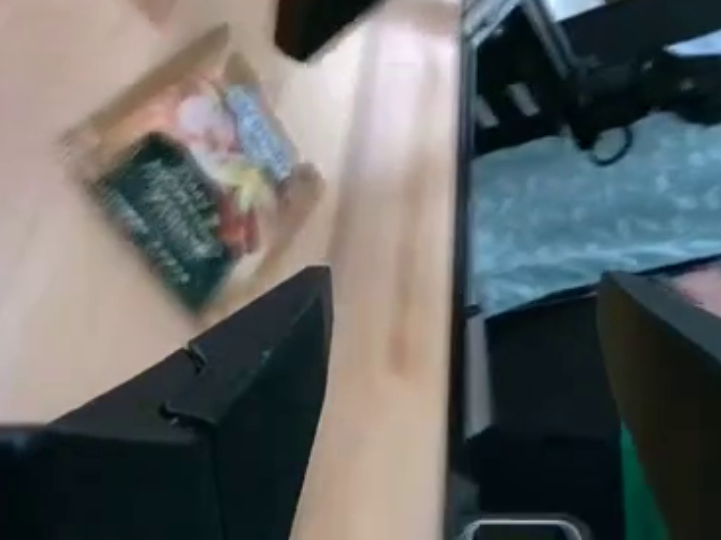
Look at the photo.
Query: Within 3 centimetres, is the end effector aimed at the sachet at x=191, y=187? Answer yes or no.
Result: no
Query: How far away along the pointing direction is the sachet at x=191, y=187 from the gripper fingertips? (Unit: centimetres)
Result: 6.4 centimetres more.
